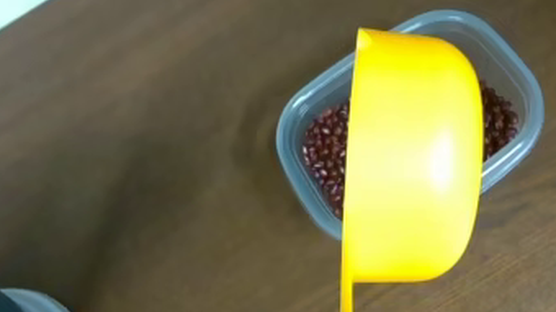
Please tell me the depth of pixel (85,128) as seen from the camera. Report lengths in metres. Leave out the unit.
0.497

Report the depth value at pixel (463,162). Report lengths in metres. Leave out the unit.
0.099

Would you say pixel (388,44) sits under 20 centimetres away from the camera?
yes

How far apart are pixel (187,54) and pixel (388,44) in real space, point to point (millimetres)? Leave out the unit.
399

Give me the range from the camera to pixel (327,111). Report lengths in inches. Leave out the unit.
14.3

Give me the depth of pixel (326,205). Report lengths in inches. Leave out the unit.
13.1

